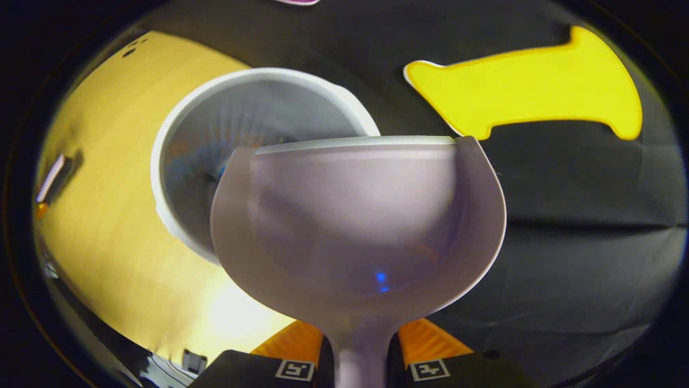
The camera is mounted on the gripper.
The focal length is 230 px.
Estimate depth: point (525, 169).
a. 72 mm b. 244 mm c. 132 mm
b
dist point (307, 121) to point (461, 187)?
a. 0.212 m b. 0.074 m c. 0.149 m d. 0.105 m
a
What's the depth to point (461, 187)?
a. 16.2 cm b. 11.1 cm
a
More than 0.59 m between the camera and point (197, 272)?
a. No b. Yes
a
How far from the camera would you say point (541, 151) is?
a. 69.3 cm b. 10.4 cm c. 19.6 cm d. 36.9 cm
c
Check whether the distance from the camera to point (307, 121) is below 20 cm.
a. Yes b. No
b
